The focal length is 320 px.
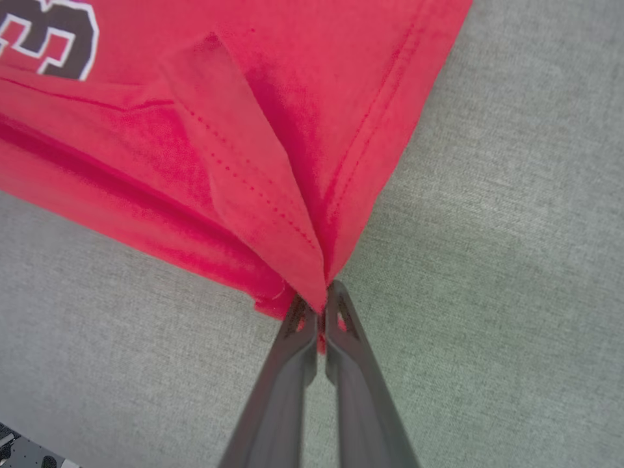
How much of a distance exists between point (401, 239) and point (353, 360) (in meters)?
0.075

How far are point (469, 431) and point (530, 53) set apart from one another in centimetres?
16.1

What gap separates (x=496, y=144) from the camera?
0.131 meters

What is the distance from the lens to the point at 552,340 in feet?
0.411

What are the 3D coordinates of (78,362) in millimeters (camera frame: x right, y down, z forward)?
(-121, 66, 161)

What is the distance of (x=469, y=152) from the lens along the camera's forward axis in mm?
132

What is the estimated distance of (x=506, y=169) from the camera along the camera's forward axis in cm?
13.0

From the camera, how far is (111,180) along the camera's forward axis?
0.147m

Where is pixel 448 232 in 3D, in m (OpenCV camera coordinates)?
(0.057, -0.001, 0.132)

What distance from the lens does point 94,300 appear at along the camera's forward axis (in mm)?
157

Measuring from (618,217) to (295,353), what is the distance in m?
0.142

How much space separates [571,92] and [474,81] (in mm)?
39

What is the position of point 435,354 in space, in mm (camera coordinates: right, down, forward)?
(52, 51, 131)

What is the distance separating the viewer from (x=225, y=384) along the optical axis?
147mm

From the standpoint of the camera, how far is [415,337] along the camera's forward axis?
13.3 centimetres

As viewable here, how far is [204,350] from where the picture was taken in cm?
14.8

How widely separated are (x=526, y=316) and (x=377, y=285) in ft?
0.203

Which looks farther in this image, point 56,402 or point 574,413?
point 56,402

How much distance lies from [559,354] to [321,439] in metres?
0.108
